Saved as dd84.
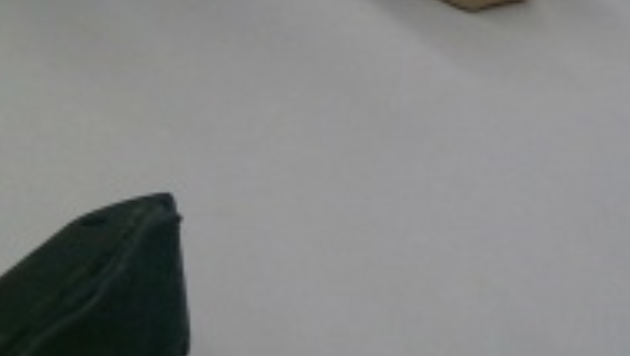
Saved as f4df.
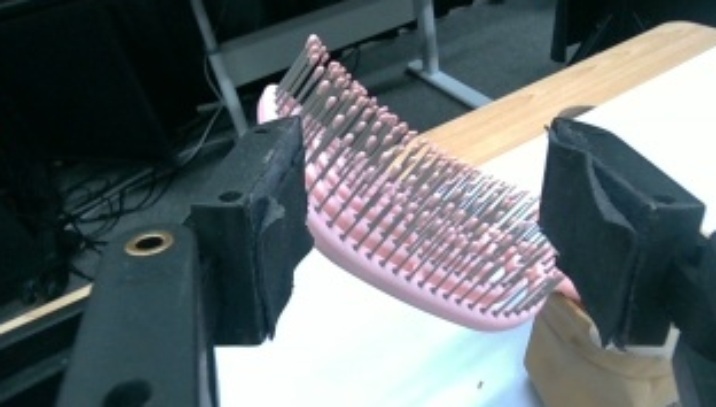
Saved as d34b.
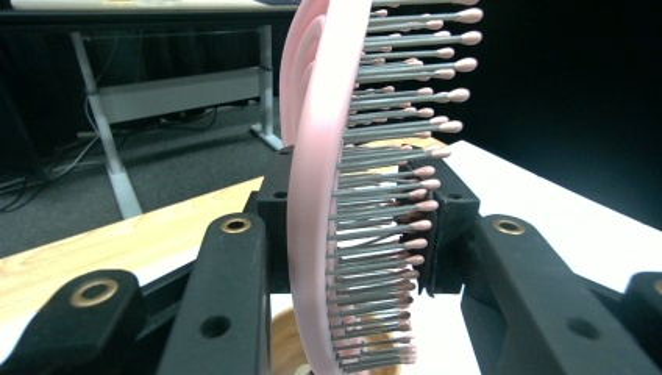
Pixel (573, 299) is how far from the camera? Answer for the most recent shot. About 5.6 centimeters
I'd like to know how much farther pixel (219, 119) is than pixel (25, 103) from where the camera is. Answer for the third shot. About 66.3 centimeters
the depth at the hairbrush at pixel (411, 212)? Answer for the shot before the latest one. About 14.7 centimeters
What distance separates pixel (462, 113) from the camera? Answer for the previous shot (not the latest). About 163.8 centimeters
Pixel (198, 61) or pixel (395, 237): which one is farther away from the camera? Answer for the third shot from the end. Pixel (198, 61)
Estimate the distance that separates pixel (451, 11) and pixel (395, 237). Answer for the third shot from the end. About 14.7 centimeters
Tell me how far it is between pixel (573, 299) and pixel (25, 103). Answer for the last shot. About 190.4 centimeters
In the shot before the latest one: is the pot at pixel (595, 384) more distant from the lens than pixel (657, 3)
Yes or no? No
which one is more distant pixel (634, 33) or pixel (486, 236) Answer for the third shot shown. Pixel (634, 33)
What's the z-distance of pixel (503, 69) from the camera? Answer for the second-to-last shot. About 181.2 centimeters
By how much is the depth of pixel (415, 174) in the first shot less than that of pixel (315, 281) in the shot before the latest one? 11.3 centimeters
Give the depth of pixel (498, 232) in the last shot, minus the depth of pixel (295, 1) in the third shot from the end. -21.6 centimeters
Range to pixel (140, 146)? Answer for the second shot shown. About 158.0 centimeters
